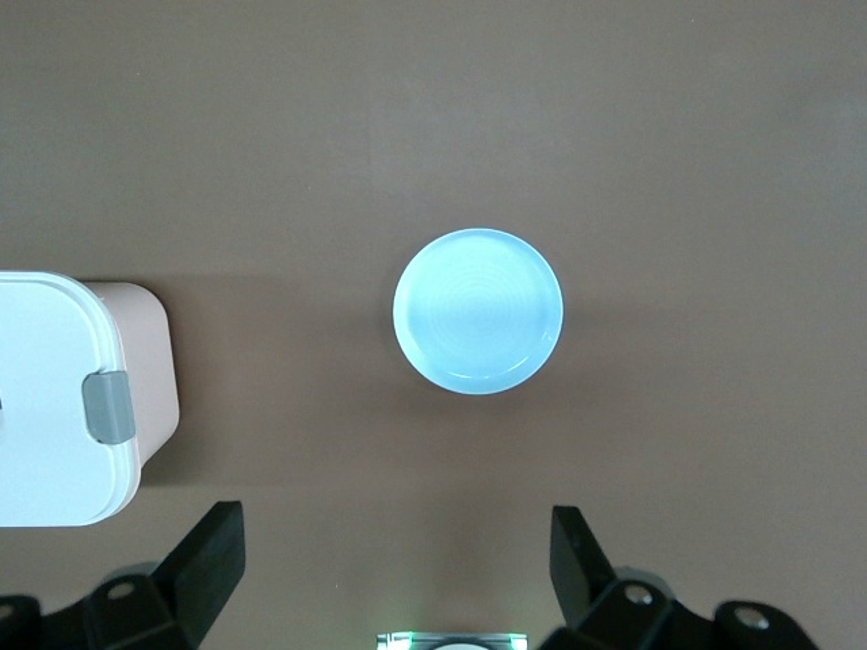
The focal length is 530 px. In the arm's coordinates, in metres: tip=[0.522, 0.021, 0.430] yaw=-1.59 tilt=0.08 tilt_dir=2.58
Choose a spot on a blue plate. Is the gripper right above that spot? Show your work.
Blue plate: at (477, 297)
Where the gripper would land: (439, 309)
Offset right in the image ≈ 0.042 m
Offset up in the image ≈ 0.013 m
Image right, in the arm's axes = (cos(yaw), sin(yaw)) = (cos(-1.59), sin(-1.59)) = (-0.019, -1.000)
Image up, in the arm's axes = (-sin(yaw), cos(yaw)) = (1.000, -0.019)
Move = offset right * image right + offset up * image up = 0.042 * (-0.019, -1.000) + 0.013 * (1.000, -0.019) = (0.012, -0.042) m
Target = tip + move = (0.522, 0.021) + (0.012, -0.042) = (0.534, -0.021) m
Length of the move = sqrt(0.012^2 + (-0.042)^2) = 0.044 m
Lined up (within 0.02 m)? 0.044 >= 0.02, so no
